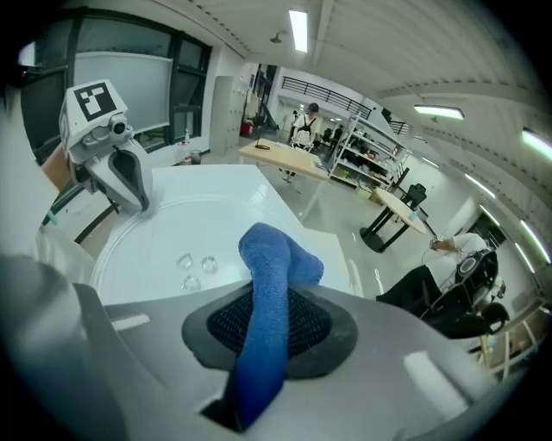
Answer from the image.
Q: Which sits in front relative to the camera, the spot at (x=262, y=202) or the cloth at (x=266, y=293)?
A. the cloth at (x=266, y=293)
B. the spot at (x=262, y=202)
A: A.
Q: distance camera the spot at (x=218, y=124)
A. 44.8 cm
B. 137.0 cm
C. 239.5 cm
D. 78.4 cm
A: C.
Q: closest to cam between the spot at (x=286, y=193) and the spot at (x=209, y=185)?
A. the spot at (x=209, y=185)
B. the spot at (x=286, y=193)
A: A.
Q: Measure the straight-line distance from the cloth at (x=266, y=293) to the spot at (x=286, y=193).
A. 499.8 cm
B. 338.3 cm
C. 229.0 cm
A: C.
